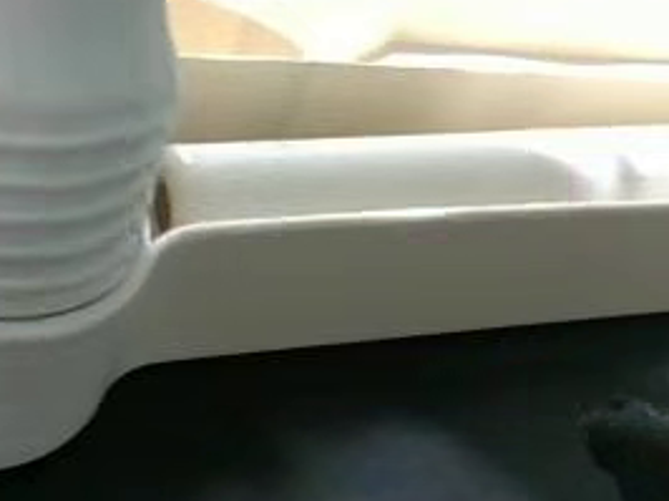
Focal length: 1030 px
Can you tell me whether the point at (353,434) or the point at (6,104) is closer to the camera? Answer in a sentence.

That's the point at (6,104).

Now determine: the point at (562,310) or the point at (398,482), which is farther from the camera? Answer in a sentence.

That's the point at (562,310).

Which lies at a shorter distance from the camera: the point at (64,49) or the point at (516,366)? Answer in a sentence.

The point at (64,49) is closer.

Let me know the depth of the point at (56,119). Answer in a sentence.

I'd say 5.0 in.

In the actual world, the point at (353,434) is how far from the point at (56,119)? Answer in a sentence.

That's roughly 3.8 in.

